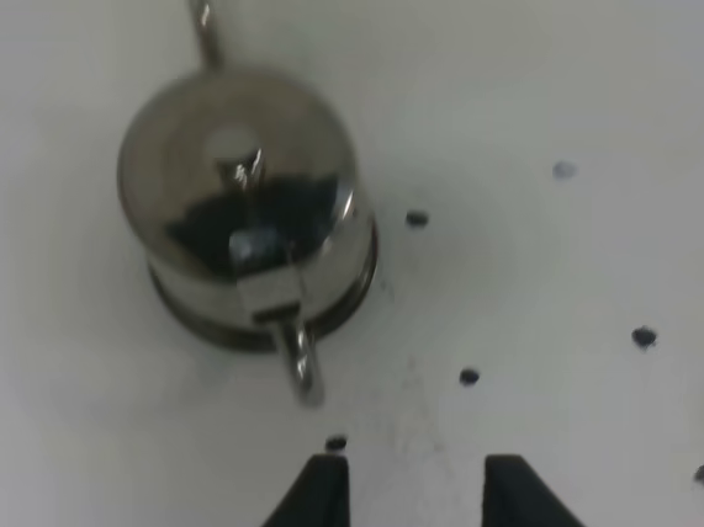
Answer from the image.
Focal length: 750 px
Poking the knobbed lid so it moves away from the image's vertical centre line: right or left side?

Right

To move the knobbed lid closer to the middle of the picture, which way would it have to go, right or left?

Right

